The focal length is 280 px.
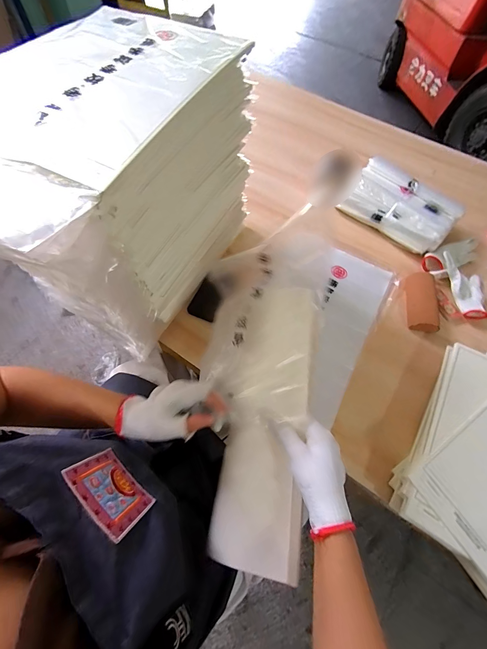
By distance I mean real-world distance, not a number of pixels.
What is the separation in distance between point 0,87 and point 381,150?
112.1 cm

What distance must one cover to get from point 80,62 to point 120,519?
1.817ft

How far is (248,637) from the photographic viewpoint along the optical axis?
1028mm

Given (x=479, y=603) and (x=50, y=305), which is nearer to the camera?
(x=479, y=603)

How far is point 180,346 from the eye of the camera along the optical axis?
2.058 feet

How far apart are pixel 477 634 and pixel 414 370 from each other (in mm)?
1160

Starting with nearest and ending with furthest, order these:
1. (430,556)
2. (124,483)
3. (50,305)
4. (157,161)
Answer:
(124,483), (157,161), (430,556), (50,305)

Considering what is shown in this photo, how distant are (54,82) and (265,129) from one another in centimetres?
85.2

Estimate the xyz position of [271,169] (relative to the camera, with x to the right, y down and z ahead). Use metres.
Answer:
(0.094, -0.517, 0.930)

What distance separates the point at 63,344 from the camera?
57.21 inches

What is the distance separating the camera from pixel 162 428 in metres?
0.355

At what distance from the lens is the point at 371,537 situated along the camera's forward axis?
1.134 metres

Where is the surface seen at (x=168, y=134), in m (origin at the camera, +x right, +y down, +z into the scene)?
(-0.093, -0.234, 0.343)

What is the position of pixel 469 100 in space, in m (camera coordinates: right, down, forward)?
(1.573, -1.563, 1.940)

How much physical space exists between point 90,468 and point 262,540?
0.224m

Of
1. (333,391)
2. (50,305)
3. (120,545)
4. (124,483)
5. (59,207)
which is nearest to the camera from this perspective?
(120,545)

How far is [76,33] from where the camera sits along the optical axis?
413mm

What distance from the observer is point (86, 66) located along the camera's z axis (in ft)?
1.198

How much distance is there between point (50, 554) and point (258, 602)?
129.0 cm

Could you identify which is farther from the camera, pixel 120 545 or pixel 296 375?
pixel 296 375

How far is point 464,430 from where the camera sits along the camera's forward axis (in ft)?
1.665

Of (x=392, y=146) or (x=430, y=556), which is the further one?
(x=430, y=556)

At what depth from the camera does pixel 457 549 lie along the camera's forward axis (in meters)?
0.435
